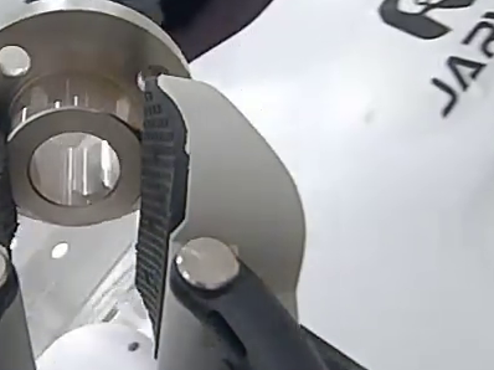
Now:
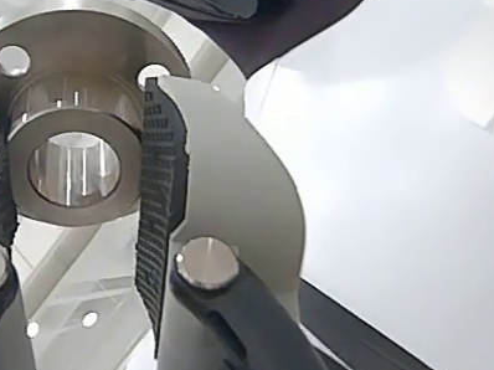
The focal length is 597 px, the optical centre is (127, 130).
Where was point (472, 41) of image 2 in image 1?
[354, 47]
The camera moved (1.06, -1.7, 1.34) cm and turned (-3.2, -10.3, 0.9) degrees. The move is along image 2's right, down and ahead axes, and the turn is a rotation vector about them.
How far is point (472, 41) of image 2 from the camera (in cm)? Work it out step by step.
Match in image 1: (354, 47)
Lens distortion: too large to triangulate
Depth ≈ 20.9 cm
